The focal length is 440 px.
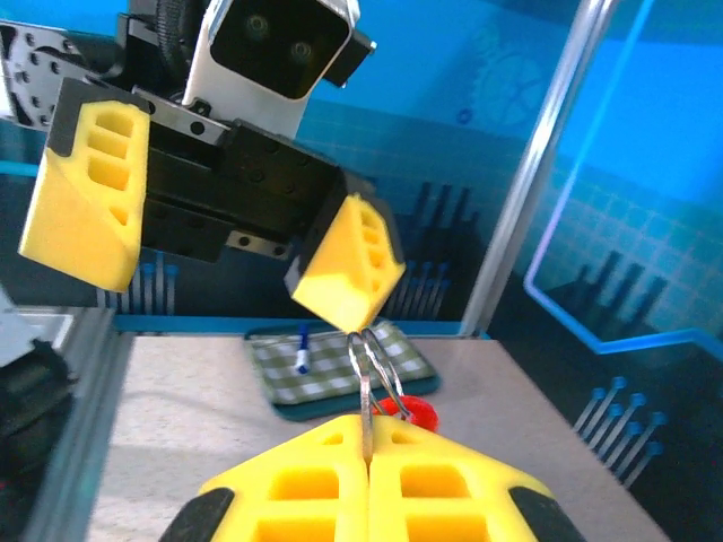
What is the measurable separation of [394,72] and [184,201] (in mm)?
607

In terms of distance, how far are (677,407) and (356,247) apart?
626mm

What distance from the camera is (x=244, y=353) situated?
0.738m

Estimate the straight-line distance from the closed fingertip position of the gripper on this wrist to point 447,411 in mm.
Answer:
668

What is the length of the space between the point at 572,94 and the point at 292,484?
885mm

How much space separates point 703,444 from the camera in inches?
22.12

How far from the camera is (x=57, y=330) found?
683 millimetres

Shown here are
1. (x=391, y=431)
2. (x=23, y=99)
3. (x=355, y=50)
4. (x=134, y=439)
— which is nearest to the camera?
(x=391, y=431)

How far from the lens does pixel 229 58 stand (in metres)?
0.164

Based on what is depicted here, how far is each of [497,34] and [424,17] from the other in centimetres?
13.5

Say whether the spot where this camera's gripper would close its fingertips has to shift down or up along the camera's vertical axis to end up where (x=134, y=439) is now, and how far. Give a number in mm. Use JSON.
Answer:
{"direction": "down", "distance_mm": 170}

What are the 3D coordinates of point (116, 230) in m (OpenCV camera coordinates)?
(-0.065, -0.012, 0.116)

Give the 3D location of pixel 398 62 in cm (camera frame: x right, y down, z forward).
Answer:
(5.6, -33.9, 70.1)

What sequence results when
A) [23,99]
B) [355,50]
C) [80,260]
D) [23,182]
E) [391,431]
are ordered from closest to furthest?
1. [391,431]
2. [80,260]
3. [355,50]
4. [23,99]
5. [23,182]

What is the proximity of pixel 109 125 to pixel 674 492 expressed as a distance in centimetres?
75.3

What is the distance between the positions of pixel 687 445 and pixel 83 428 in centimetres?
77.6

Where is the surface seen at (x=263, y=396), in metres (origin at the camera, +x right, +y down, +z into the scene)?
(-0.148, 0.181, 0.660)

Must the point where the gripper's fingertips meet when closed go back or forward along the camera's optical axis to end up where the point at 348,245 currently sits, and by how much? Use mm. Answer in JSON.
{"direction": "forward", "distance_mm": 94}

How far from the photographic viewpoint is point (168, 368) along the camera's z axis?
0.667 m

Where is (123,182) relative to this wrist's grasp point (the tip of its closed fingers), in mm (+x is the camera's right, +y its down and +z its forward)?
(-72, -62, 37)

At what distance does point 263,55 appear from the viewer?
0.165 meters

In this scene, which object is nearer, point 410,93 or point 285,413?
point 285,413

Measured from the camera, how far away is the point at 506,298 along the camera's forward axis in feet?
3.075

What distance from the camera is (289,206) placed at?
0.693 ft

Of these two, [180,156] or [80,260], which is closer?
[80,260]

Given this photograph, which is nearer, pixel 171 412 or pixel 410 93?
pixel 171 412

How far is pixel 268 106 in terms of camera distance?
18.7 centimetres
